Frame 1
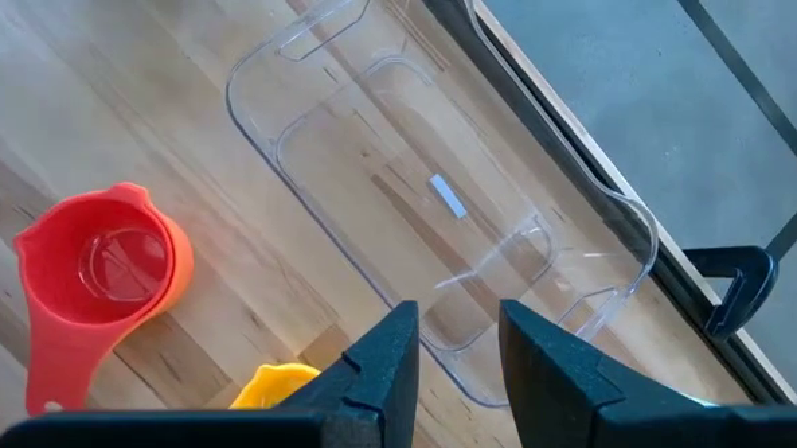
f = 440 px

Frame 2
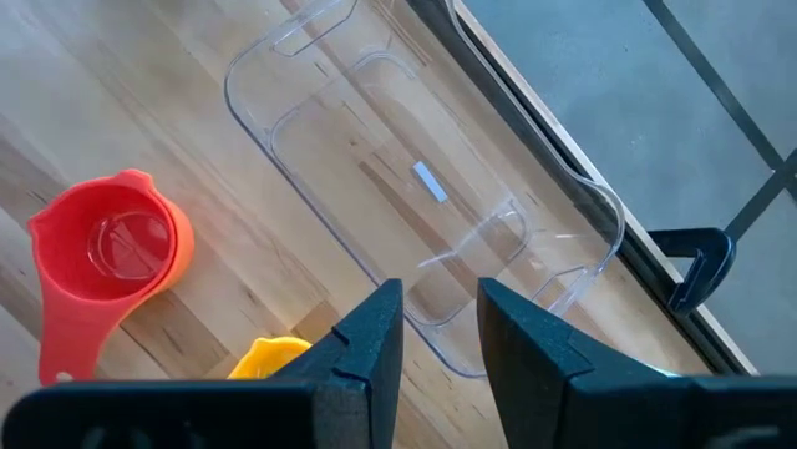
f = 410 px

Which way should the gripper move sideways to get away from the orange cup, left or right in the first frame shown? Right
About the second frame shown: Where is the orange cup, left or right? Left
